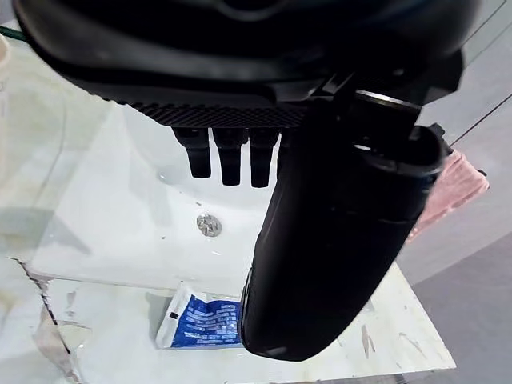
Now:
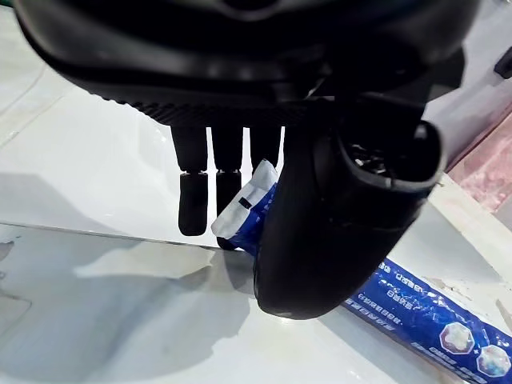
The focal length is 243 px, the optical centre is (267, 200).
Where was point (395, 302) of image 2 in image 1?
hidden
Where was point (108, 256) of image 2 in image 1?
[129, 300]
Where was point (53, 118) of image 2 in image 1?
[78, 181]
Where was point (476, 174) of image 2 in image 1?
hidden
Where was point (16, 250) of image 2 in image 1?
[79, 298]
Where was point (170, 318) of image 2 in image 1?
[163, 338]
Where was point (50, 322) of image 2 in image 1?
[103, 340]
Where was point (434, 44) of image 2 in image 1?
on the gripper
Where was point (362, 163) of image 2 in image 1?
on the gripper
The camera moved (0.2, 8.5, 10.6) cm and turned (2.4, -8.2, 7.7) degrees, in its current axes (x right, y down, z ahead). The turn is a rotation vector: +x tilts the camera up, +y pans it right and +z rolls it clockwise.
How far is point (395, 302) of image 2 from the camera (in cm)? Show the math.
Same point in image 1: hidden, so can't triangulate
Depth ≈ 12.5 cm
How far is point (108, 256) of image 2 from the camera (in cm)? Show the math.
Same point in image 1: (129, 300)
Lens distortion: small
Without the rotation = (129, 300) rotated by (-2.4, 8.2, -7.7) degrees = (184, 320)
Parallax in x = 184 - 108 = 76 px
Pixels from centre = 184 - 267 = -83 px
Depth = (focal length * move right - pixels from centre * move ahead) / parallax = (243 * 0.2 - (-83) * 10.6) / 76 = (48.6 - (-879.8)) / 76 = 928.4 / 76 = 12.2 cm
